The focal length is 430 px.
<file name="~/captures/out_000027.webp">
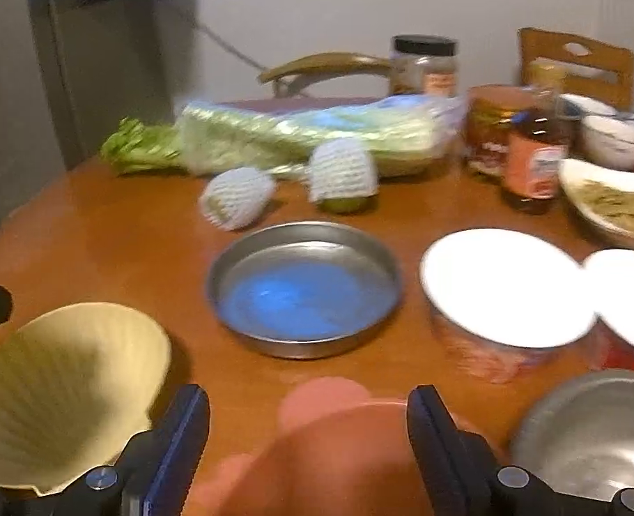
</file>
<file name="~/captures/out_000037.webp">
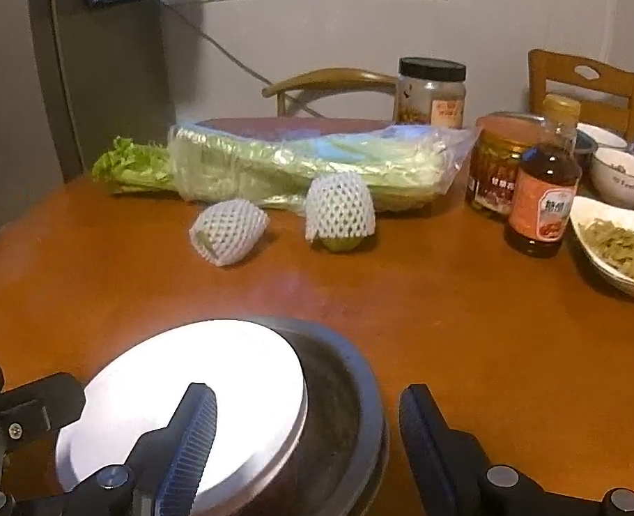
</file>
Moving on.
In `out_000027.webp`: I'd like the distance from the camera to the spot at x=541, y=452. approx. 16.8 cm
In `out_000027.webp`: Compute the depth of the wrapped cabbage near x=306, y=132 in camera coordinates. approx. 41.0 cm
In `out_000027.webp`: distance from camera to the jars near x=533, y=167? approx. 37.0 cm
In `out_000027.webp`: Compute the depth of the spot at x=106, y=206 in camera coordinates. approx. 45.2 cm
